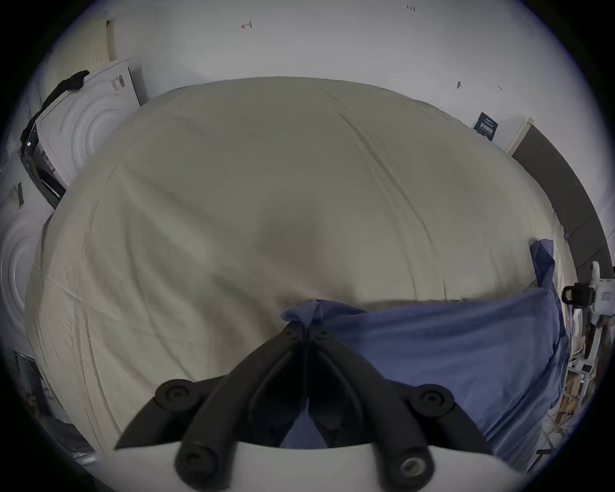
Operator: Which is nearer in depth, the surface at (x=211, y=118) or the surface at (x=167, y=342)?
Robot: The surface at (x=167, y=342).
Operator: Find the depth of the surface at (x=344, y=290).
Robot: 12.6cm.
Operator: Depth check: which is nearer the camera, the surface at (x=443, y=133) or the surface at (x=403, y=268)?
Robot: The surface at (x=403, y=268).
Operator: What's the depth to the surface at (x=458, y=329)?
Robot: 11.4cm.
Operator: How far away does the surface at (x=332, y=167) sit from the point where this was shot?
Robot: 18.8cm.
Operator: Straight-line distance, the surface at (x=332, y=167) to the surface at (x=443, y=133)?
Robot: 40.2cm.
